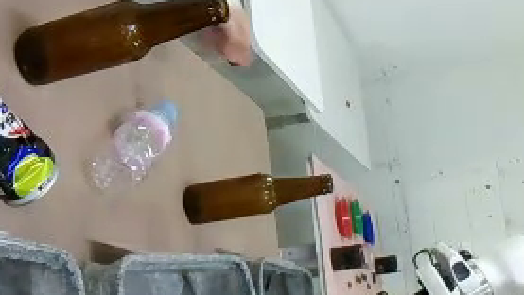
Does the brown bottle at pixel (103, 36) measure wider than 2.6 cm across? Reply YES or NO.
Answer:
YES
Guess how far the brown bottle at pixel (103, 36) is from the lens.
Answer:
That's 53.7 cm.
